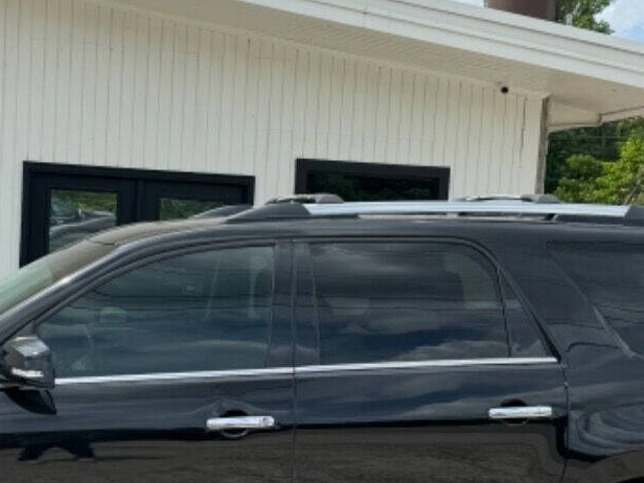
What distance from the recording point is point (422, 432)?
3.76 metres

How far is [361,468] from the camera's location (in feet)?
12.1

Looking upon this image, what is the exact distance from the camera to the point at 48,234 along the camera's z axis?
8.63 m

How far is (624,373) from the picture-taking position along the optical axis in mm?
4022

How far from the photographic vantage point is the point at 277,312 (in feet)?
12.5

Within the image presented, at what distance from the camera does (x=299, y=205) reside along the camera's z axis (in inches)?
161

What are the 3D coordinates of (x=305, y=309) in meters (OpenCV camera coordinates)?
(-0.06, 0.26, 3.85)

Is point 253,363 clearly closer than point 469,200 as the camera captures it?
Yes

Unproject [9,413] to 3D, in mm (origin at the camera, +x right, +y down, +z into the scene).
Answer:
(-1061, 585, 3404)

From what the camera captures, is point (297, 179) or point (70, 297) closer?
point (70, 297)

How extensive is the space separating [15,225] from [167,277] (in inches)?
200

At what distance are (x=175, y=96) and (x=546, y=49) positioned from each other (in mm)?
3057

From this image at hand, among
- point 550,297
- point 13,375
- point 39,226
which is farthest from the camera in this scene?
point 39,226

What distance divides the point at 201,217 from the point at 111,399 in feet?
3.32

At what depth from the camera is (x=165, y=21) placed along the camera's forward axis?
347 inches

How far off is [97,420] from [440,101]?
6.58 m

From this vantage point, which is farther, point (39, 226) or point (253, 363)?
point (39, 226)

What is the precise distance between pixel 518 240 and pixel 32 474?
6.76ft

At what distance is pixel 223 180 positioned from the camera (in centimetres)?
901

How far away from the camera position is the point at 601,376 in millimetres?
3990

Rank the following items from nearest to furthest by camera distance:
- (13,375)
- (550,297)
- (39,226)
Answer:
1. (13,375)
2. (550,297)
3. (39,226)

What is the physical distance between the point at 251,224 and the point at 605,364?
144 centimetres

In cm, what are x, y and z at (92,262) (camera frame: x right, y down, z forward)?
(-85, 8, 377)
